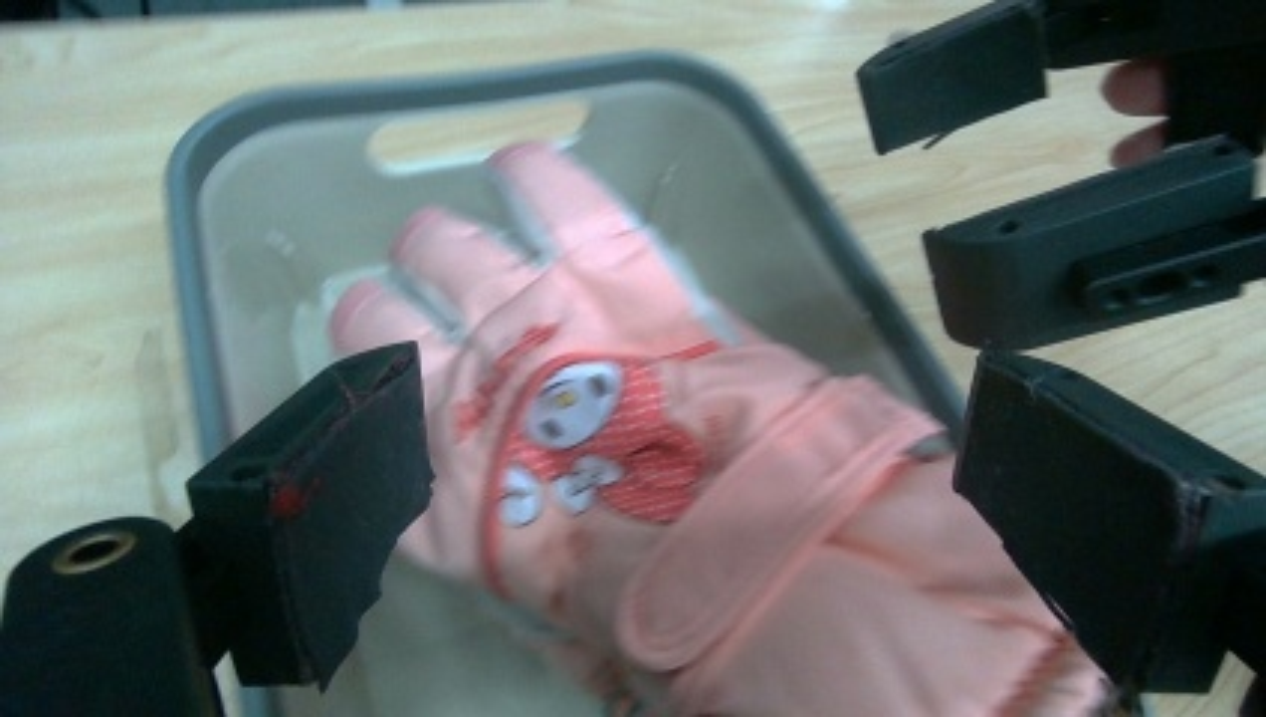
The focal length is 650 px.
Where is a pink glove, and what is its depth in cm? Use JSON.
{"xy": [688, 500], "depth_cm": 13.3}
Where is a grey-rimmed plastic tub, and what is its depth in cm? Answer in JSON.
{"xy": [288, 201], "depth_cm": 22.2}
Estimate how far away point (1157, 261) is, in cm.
8.9
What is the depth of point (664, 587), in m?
0.12
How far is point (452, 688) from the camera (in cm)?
19.8
